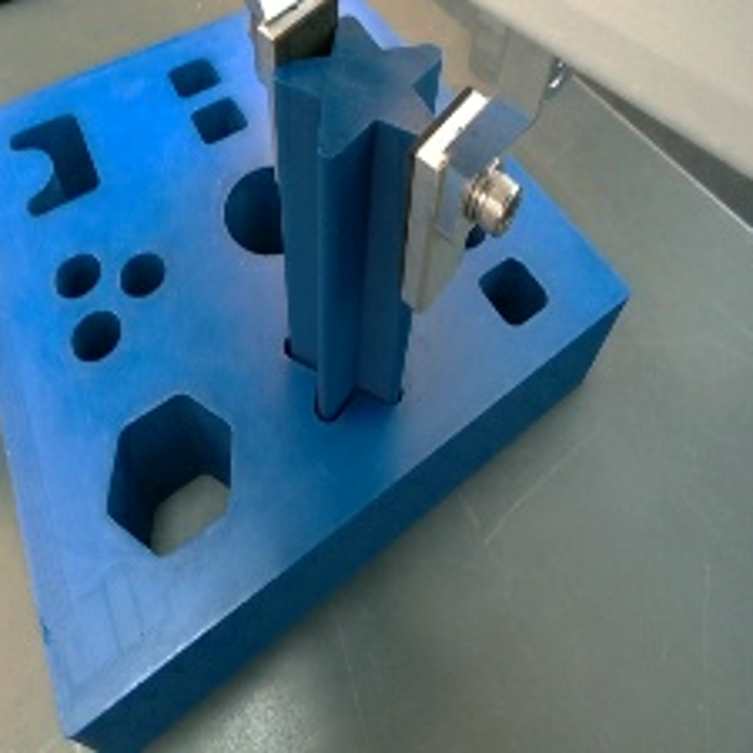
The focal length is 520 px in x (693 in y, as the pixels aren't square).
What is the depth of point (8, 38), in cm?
37.2
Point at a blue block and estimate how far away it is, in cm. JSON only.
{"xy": [135, 346], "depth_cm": 19.4}
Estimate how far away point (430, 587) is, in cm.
20.5
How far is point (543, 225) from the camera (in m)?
0.23
